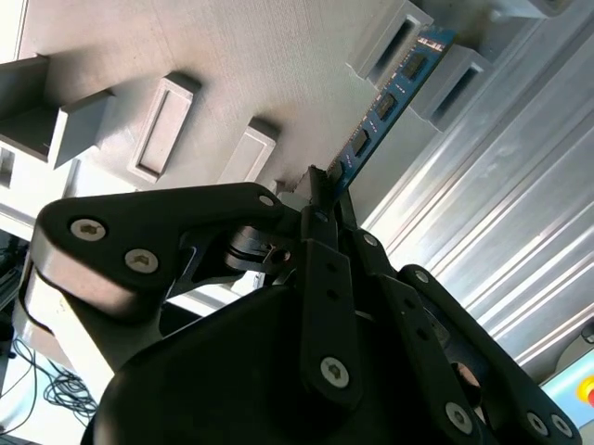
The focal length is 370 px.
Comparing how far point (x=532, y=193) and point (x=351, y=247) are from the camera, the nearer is point (x=351, y=247).
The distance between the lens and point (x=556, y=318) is 11 inches.
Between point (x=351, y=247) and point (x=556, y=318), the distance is 9 inches.
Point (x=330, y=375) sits 3 inches from the camera.
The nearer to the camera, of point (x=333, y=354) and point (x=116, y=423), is point (x=116, y=423).
